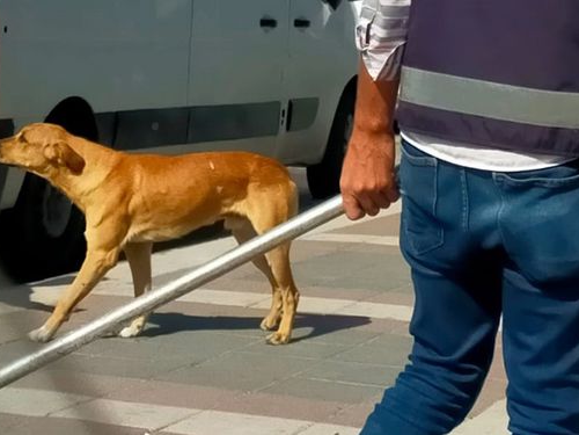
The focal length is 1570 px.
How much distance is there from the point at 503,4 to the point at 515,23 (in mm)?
48

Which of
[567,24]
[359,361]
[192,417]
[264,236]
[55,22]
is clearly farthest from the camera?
[55,22]

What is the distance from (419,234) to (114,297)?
488 centimetres

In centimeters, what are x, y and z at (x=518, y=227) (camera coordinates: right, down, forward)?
(46, 2, 320)

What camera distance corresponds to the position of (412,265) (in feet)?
11.3

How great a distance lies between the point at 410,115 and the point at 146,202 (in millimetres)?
3989

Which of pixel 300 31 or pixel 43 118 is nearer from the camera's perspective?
pixel 43 118

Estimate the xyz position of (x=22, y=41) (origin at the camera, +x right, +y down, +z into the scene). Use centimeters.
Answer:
(-140, -92, 826)

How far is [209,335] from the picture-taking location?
7187 millimetres

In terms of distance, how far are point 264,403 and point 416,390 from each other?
2.44m

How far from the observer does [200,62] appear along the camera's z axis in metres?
9.98

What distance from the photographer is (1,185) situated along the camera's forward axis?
823cm

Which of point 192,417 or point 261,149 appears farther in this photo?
point 261,149

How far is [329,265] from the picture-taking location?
30.1 feet

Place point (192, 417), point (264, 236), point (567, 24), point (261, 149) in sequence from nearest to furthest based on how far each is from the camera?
point (567, 24)
point (264, 236)
point (192, 417)
point (261, 149)

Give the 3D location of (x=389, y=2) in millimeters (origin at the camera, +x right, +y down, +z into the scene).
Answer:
(211, -452, 3324)

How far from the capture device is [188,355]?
6.78 metres

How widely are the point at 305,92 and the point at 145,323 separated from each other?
169 inches

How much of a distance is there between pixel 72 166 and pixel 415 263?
4083 mm

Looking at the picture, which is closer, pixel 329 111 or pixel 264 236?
pixel 264 236

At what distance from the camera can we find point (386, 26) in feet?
11.0

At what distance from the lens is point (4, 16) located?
807 cm

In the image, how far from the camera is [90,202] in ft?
23.6
